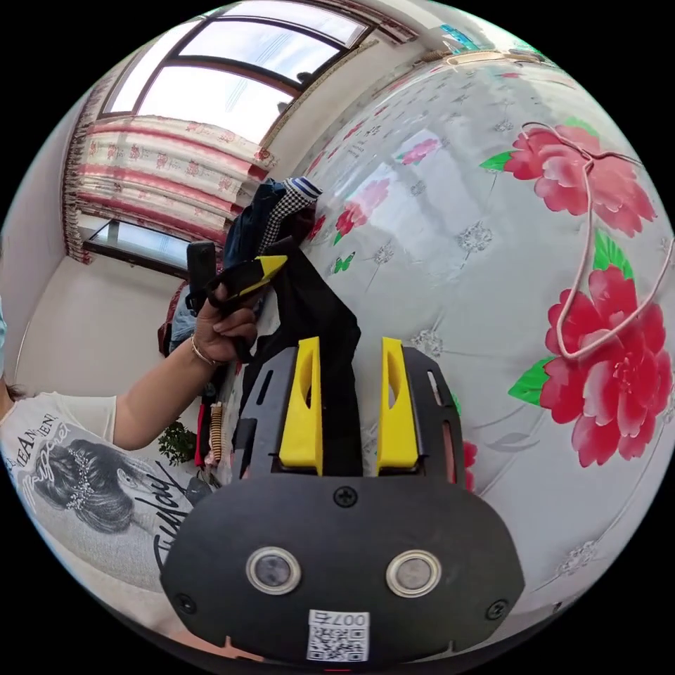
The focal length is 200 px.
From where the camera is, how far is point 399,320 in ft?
0.663

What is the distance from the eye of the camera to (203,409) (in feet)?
3.124

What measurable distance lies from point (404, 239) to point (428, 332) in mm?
134

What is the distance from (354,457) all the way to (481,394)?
0.466 feet

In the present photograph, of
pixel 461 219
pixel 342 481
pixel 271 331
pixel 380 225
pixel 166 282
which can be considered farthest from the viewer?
pixel 166 282

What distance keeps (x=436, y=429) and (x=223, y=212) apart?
204.7cm

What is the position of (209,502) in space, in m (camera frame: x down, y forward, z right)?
(0.046, 0.040, -0.038)

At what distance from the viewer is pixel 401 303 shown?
20.4cm

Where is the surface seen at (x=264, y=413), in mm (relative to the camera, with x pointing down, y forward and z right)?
(27, 75, -30)

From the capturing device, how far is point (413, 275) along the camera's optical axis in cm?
20.0

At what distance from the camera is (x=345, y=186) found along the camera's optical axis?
0.426 metres

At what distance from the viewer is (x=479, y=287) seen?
140 millimetres

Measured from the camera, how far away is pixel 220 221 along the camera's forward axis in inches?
55.75

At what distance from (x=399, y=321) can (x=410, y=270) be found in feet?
0.204

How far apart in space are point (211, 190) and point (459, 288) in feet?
6.511

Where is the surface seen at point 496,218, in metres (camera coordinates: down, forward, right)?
(-0.124, 0.130, 0.153)

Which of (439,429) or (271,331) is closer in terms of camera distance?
(439,429)

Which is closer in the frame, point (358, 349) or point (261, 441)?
point (261, 441)

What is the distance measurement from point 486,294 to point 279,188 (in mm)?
568

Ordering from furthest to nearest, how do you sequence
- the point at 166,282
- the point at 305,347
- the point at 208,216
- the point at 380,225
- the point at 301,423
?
the point at 166,282, the point at 208,216, the point at 380,225, the point at 305,347, the point at 301,423

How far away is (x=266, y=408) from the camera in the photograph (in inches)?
3.02

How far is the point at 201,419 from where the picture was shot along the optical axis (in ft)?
3.015
